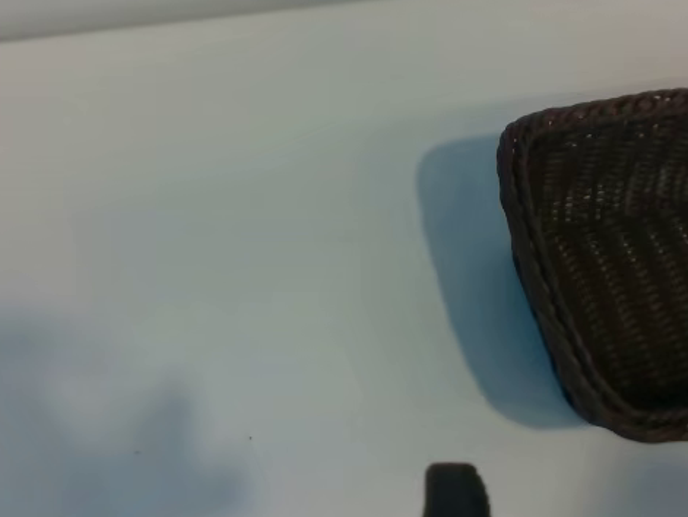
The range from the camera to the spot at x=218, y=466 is forty-two centimetres.
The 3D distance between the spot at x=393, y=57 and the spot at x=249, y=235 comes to seventeen centimetres.
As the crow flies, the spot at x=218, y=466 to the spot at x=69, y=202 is nineteen centimetres.
